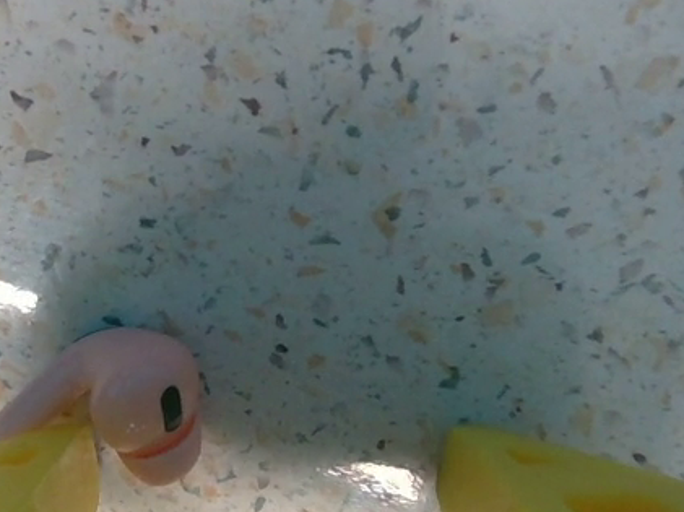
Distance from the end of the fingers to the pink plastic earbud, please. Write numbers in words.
twenty-five millimetres

